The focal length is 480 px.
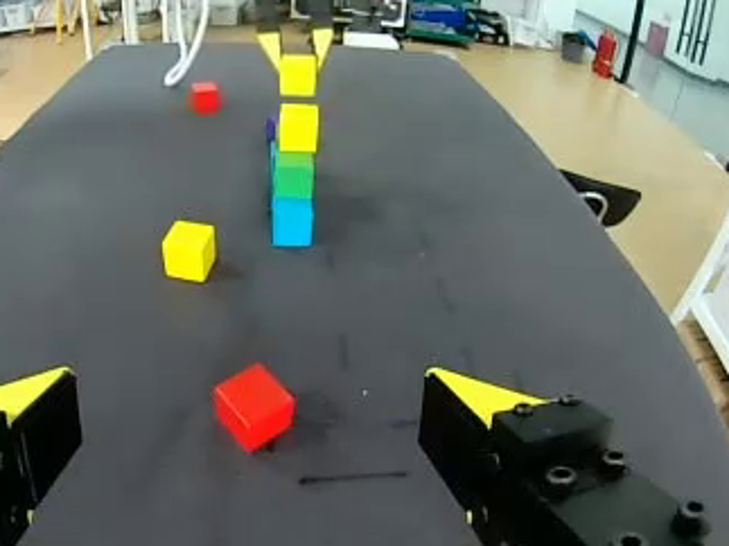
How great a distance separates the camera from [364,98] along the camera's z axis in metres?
0.635

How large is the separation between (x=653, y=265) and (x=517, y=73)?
2.289m

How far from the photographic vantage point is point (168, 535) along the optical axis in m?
0.196

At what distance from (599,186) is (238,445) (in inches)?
38.07

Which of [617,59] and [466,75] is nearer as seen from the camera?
[466,75]

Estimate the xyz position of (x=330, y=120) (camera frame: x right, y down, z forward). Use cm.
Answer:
(-3.9, -18.7, 56.6)

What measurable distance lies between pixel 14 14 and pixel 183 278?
4.861 m

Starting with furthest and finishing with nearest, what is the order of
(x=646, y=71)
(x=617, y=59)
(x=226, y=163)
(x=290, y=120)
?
(x=617, y=59) > (x=646, y=71) > (x=226, y=163) > (x=290, y=120)

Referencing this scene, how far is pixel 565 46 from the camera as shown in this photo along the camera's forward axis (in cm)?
416.5

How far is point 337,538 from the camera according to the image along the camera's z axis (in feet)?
0.703

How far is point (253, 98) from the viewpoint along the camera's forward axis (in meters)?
0.593

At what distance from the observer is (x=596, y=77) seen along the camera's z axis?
153.35 inches

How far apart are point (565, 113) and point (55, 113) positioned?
3146 millimetres

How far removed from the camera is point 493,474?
7.8 centimetres

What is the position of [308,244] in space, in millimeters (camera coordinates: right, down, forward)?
(-45, -23, 379)

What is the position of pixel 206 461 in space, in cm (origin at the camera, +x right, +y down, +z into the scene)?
(-7.9, 10.4, 23.3)

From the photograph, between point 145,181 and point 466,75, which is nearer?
point 145,181

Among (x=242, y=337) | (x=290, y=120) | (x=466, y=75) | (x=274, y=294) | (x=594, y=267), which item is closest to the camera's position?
(x=242, y=337)

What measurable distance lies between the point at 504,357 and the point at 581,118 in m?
3.150

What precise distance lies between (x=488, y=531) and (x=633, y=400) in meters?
0.288

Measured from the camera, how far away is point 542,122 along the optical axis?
107.61 inches

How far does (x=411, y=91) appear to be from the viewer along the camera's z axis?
0.681 metres

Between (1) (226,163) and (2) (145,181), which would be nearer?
(2) (145,181)
